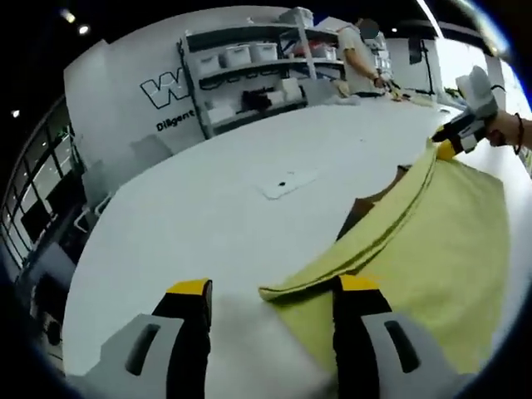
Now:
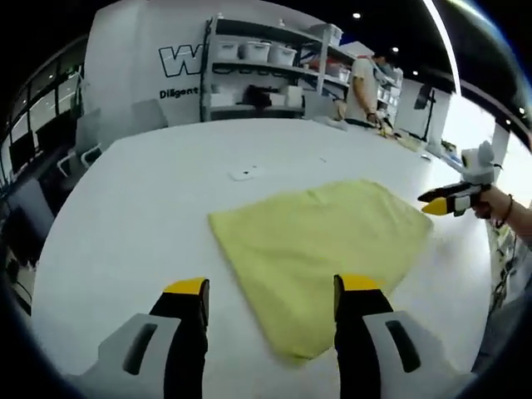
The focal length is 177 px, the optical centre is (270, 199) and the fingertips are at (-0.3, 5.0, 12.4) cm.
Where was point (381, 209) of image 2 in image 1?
[462, 186]
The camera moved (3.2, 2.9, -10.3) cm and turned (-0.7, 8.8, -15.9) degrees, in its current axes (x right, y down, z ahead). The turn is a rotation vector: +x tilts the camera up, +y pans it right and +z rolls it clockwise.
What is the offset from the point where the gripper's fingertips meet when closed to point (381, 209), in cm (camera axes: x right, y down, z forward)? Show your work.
Same point in image 1: (462, 186)
Lens distortion: too large to triangulate
Depth by eye ≈ 27.8 cm
Right of the camera ≈ 20.6 cm
Down from the camera ≈ 2.0 cm
Offset = (right, down, depth) − fingertips = (20.6, 2.0, 27.8) − (-0.3, 5.0, 12.4) = (20.9, -3.0, 15.4) cm
Is that point where the fingertips would close? no
